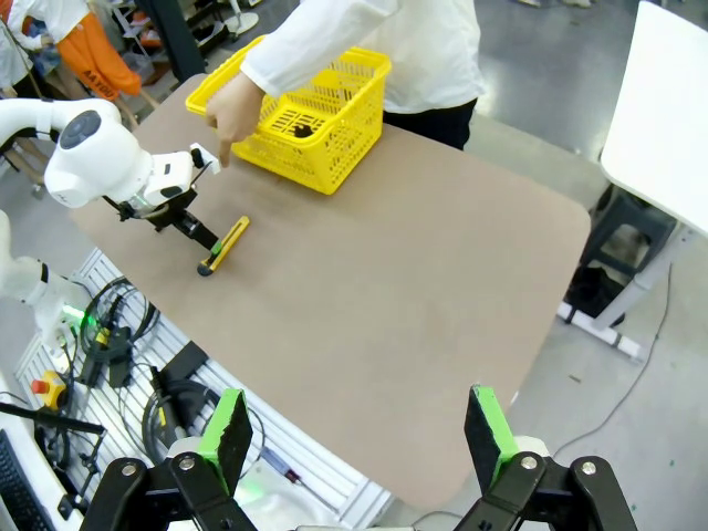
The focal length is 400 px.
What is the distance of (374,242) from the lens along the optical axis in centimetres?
70.4

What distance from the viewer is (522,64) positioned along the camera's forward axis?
2.173 m

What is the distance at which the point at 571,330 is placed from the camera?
146.3 centimetres

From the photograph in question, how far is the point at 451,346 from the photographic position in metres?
0.599

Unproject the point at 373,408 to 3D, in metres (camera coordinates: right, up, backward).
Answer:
(0.028, -0.200, -0.578)

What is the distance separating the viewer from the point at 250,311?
68.9cm

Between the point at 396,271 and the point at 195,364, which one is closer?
the point at 396,271

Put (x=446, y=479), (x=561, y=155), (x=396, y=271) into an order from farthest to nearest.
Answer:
(x=561, y=155) → (x=396, y=271) → (x=446, y=479)

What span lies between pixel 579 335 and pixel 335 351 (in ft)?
4.107

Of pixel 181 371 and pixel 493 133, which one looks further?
pixel 493 133

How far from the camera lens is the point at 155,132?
1001 millimetres

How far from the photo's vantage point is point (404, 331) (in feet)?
2.046

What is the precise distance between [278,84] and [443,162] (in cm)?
36.6

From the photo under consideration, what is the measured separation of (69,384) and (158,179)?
652 mm

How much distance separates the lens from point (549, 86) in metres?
2.059

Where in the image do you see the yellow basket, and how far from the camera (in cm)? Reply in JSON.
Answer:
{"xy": [332, 151], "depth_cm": 65.7}

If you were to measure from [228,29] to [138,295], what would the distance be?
2.816m

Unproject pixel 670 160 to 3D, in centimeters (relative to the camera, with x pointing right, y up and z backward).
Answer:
(72.1, 26.0, -68.7)
